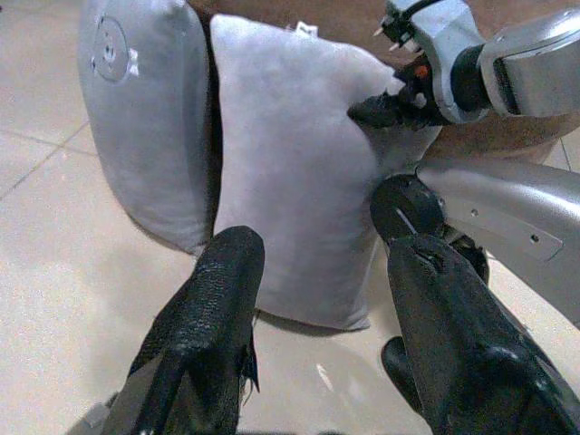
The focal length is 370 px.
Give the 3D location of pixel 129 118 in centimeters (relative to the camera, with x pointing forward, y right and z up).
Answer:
(48.9, -22.2, 13.3)

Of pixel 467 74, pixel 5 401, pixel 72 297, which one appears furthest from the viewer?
pixel 72 297

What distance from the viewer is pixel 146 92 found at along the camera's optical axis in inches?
18.15

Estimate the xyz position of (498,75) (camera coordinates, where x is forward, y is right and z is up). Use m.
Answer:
(0.254, 0.140, 0.098)

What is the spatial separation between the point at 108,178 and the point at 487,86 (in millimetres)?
584

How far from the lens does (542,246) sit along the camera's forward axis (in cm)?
27.6

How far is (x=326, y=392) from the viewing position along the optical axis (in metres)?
0.550

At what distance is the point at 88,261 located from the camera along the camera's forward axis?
651 millimetres

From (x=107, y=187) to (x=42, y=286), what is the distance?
0.236 metres

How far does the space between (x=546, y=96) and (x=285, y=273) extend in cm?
34.6

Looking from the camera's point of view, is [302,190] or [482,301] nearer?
[482,301]

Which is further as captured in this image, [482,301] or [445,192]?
[445,192]

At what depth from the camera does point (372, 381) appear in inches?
22.33

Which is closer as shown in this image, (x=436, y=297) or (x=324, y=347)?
(x=436, y=297)

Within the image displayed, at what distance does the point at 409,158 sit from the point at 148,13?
340mm

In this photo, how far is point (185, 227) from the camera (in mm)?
622

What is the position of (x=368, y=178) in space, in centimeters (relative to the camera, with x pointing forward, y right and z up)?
(40.4, 7.9, 4.4)

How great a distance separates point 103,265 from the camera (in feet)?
2.122

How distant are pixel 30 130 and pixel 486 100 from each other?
0.979 m

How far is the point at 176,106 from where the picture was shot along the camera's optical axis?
0.474 metres

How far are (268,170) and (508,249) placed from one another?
0.835ft

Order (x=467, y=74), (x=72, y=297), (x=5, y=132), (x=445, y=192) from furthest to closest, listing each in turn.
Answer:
(x=5, y=132) → (x=72, y=297) → (x=445, y=192) → (x=467, y=74)

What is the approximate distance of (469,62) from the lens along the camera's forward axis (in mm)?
276
